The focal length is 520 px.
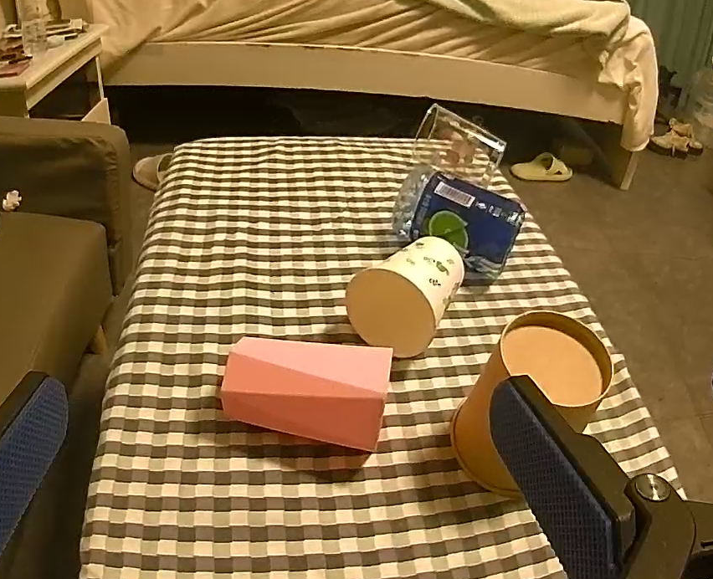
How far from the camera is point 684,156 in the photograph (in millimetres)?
2074

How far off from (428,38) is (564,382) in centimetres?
132.9

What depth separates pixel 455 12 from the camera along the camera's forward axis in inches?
51.20

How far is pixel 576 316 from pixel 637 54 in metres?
1.422

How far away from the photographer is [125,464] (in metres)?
0.282

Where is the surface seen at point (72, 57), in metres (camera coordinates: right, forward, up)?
(-0.695, 1.040, 0.570)

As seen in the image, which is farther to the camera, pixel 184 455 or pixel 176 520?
pixel 184 455

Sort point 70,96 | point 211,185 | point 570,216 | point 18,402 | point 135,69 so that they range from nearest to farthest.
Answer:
point 18,402 → point 211,185 → point 70,96 → point 135,69 → point 570,216

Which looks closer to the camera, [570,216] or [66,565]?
[66,565]

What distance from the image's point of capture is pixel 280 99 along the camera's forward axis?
68.19 inches

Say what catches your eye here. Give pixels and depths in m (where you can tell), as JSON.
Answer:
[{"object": "blue cup", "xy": [460, 224], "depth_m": 0.432}, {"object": "clear glass", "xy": [460, 145]}, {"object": "white leaf-print cup", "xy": [406, 299], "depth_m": 0.347}, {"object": "pink faceted cup", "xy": [310, 391], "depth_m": 0.285}, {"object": "bed", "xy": [339, 11], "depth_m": 1.297}]

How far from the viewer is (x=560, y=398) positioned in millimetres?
265

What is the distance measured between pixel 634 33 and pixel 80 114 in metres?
1.738

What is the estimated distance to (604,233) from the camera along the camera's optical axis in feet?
4.904

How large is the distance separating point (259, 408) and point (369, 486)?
0.083m

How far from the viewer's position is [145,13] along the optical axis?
124.9 centimetres

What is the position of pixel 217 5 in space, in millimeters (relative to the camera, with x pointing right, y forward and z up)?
(-377, 1260, 803)

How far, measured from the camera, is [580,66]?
1.411m
